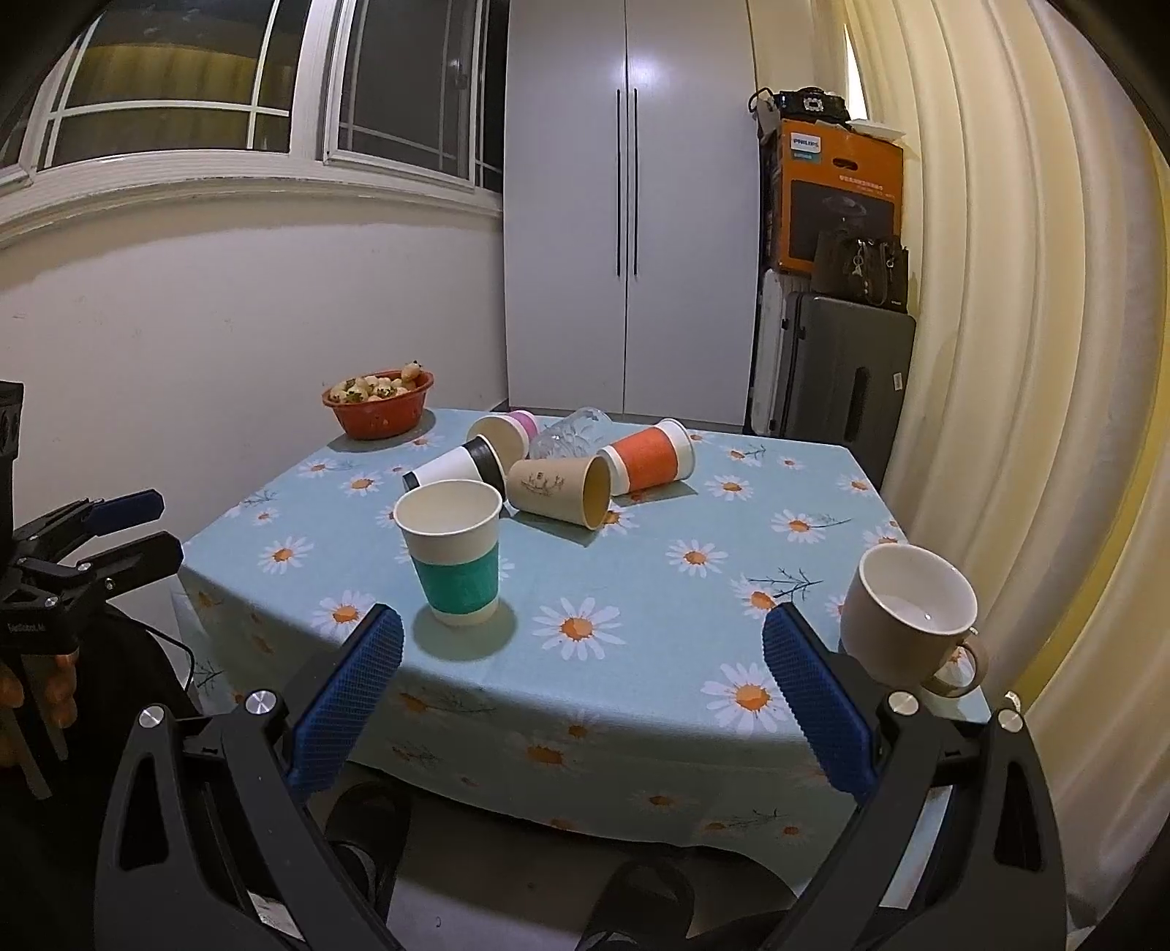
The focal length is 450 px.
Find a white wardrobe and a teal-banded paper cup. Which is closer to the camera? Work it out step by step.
White wardrobe: at (631, 156), depth ≈ 135.7 cm
Teal-banded paper cup: at (448, 519), depth ≈ 32.0 cm
Compare the depths: 32.0 < 135.7
Closer: teal-banded paper cup
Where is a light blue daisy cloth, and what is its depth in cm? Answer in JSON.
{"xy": [615, 701], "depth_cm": 25.6}
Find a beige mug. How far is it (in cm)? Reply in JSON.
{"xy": [912, 606], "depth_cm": 27.8}
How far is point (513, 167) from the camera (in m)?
1.47
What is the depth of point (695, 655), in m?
0.29
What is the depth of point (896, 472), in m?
1.11
